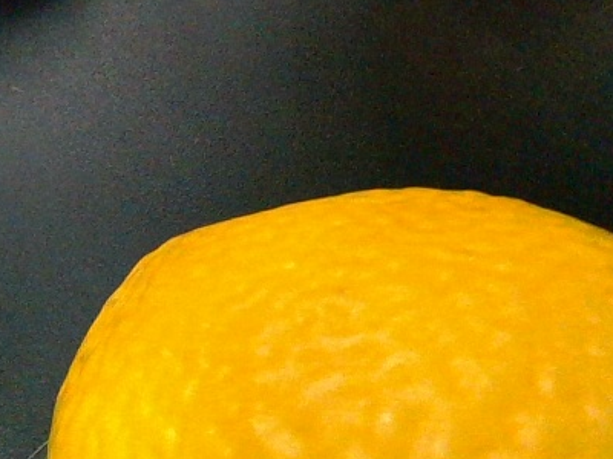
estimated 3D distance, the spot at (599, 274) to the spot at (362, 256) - 2.4 centimeters.
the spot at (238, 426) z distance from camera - 5.4 centimeters.
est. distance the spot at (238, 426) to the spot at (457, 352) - 2.1 centimeters.
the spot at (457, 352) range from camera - 5.5 centimeters.
